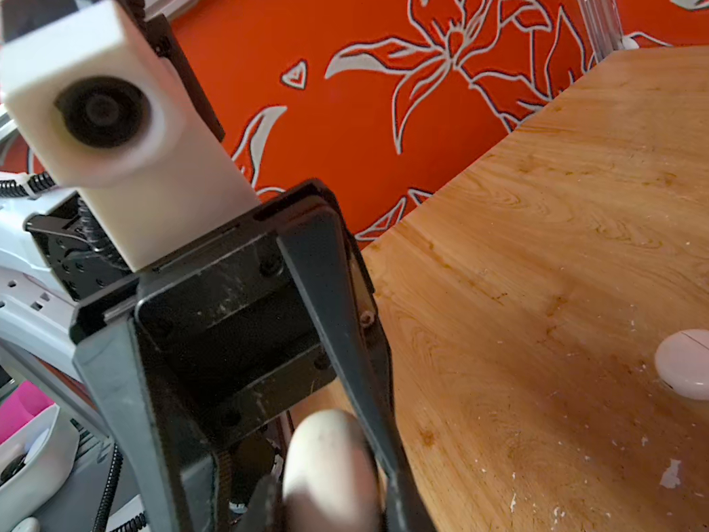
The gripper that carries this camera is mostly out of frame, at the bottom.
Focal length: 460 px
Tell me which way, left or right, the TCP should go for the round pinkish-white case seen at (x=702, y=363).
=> Right.
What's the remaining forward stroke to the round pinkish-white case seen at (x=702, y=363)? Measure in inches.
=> 7.0 inches.
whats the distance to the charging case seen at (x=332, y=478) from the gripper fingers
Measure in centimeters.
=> 1.8 centimeters.
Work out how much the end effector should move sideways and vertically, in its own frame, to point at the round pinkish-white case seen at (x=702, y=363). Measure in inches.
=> Right: 9.6 inches, down: 4.7 inches.
